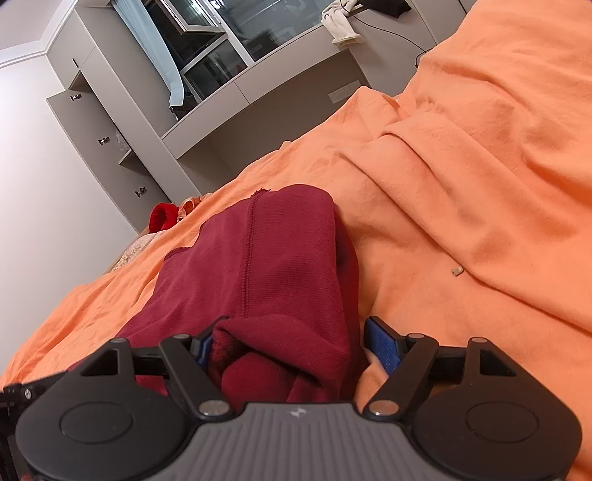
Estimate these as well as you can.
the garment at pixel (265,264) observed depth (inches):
7.2
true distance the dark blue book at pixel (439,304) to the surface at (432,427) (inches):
not in the image
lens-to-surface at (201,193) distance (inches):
78.9
